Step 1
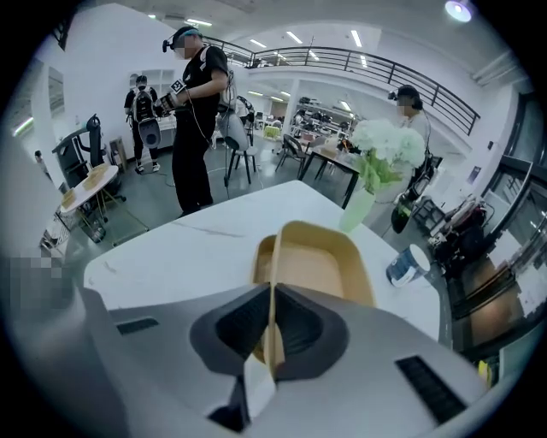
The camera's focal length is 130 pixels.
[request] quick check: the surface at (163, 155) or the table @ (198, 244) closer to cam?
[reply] table @ (198, 244)
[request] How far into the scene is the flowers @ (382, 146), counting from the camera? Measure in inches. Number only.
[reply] 5.6
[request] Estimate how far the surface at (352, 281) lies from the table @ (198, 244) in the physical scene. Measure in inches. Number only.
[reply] 10.5
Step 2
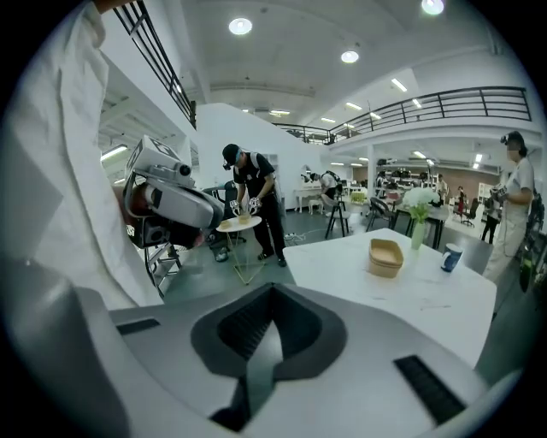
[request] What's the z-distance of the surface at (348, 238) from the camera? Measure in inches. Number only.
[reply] 24.4
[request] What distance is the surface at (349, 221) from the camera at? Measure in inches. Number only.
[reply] 116.6
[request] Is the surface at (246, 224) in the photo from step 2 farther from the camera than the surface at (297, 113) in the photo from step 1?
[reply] No
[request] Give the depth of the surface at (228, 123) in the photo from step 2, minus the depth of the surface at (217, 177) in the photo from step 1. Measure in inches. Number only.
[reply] 46.7
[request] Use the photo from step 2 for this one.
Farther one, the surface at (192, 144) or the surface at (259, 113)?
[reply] surface at (259, 113)
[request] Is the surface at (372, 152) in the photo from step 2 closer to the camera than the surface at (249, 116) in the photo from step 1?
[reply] No
